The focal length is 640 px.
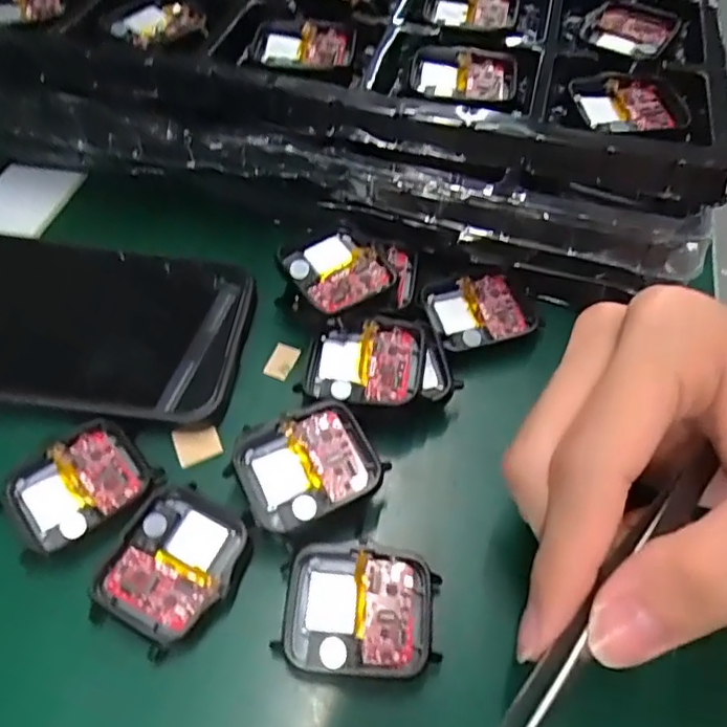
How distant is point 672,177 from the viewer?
0.741 feet

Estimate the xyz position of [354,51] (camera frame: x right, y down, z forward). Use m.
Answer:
(-0.004, -0.132, 0.271)

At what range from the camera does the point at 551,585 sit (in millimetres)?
160

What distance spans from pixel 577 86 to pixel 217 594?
230 mm

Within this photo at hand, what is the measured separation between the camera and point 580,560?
15.8cm

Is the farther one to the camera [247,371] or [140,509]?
[247,371]

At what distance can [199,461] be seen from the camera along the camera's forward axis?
228 millimetres

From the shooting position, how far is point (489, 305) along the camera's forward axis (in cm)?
26.2

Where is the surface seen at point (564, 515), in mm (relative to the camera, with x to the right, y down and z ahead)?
(50, 38, 160)

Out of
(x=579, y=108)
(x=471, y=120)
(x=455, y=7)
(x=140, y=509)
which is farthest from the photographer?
(x=455, y=7)

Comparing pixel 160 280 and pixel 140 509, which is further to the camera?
pixel 160 280

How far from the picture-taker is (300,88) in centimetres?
24.4

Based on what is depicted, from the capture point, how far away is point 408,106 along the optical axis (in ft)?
0.771

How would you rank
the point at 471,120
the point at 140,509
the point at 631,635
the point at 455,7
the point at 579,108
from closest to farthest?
the point at 631,635
the point at 140,509
the point at 471,120
the point at 579,108
the point at 455,7

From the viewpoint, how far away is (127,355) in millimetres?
242

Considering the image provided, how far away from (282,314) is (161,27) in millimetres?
136

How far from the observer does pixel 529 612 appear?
163mm

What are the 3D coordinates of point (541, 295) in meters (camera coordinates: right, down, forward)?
(0.076, -0.029, 0.273)

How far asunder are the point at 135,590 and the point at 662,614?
0.146m

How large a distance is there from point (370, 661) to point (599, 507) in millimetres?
80

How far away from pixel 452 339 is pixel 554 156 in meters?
0.077

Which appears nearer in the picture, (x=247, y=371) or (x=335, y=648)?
(x=335, y=648)

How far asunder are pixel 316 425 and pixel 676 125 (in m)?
0.178
